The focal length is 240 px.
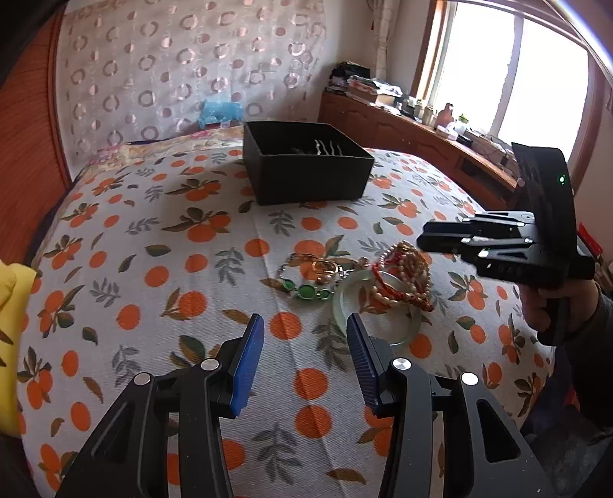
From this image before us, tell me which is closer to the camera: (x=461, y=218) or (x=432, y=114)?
(x=461, y=218)

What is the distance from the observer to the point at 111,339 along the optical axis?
0.12 meters

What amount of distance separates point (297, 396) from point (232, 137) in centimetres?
132.2

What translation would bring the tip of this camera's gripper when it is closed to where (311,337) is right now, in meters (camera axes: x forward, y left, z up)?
(0.018, -0.004, -0.015)

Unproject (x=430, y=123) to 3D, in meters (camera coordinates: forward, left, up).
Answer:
(1.327, -0.908, 1.000)

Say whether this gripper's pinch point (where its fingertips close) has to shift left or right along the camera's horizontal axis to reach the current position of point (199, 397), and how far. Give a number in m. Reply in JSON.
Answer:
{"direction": "left", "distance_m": 0.031}

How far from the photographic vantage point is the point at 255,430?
0.337 ft

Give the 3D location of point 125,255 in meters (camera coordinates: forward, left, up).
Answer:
(0.164, 0.160, 0.005)

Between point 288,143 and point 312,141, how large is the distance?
0.116ft

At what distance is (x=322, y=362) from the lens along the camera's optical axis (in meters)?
0.14

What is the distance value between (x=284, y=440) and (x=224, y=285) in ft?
0.37

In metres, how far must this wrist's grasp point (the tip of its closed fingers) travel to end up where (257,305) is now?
0.04

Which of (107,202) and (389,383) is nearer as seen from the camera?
(389,383)

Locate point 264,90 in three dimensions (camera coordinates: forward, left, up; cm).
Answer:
(162.5, 36.0, 146.9)

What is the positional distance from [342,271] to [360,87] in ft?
6.30

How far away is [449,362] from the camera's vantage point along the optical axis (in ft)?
0.48

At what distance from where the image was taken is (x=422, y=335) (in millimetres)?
160

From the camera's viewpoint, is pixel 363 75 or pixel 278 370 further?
pixel 363 75

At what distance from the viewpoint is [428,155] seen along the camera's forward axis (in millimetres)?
1210

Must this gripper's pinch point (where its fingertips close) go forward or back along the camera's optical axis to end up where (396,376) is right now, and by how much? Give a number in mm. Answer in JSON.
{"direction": "back", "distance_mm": 64}

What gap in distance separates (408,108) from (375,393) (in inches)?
80.57

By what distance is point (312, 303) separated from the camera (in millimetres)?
167

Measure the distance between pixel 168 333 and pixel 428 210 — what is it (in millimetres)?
332

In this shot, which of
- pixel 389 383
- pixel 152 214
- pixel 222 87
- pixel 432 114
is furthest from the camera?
pixel 222 87

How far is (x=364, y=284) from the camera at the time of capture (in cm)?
18.7

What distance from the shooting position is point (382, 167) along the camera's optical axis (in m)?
0.37

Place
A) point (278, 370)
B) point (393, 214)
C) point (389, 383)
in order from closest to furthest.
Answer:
point (389, 383) → point (278, 370) → point (393, 214)
